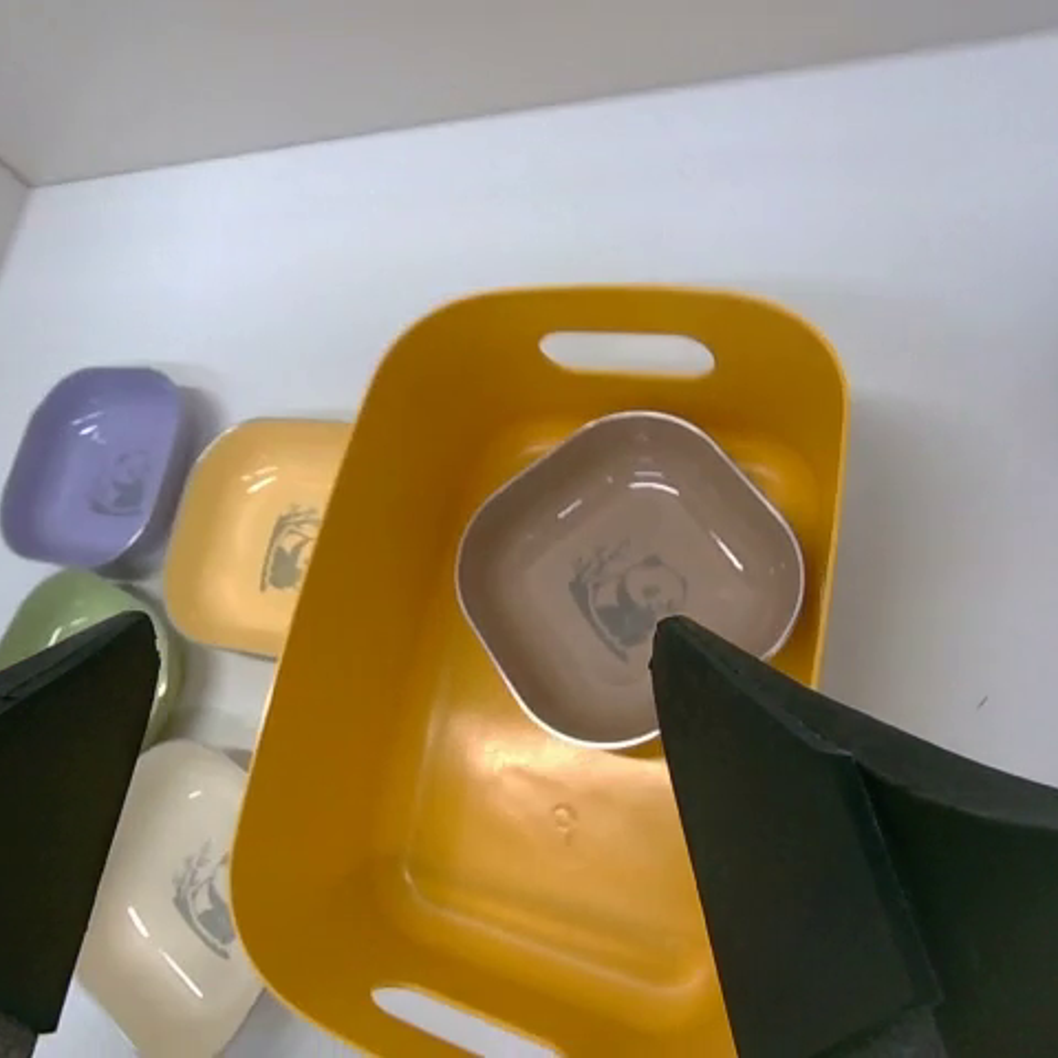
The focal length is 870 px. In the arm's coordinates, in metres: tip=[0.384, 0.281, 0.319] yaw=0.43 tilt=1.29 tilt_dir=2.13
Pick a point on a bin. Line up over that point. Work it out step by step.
Bin: at (349, 662)
Where the gripper would land: (697, 787)
Gap right in the picture: about -0.144 m
Gap up in the picture: about 0.056 m
Picture right, in the arm's axes = (cos(yaw), sin(yaw)) = (cos(0.43), sin(0.43)) = (0.909, 0.417)
Picture up, in the arm's axes = (-sin(yaw), cos(yaw)) = (-0.417, 0.909)
Move = gap right * picture right + gap up * picture up = -0.144 * (0.909, 0.417) + 0.056 * (-0.417, 0.909) = (-0.154, -0.009) m
Goal = tip + move = (0.384, 0.281) + (-0.154, -0.009) = (0.230, 0.272) m
Distance to move = sqrt((-0.154)^2 + (-0.009)^2) = 0.154 m
Lined up before moving (within 0.02 m)? 0.154 >= 0.02, so no
